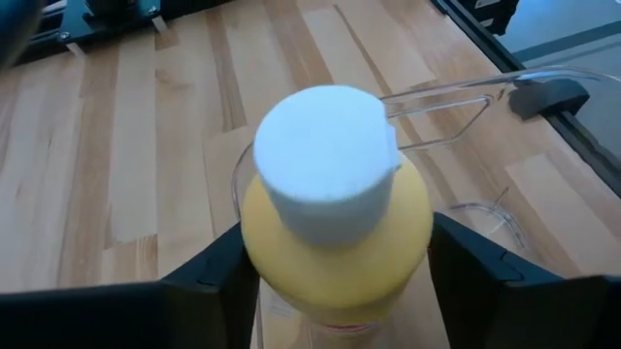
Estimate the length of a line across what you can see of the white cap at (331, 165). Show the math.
True size ~ 3.3 cm
Edges: (301, 91), (362, 237)
Size in the image = sqrt((362 - 301)**2 + (237 - 91)**2) = 158 px
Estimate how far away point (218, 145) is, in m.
0.283
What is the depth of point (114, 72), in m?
0.363
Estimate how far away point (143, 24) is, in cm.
39.0
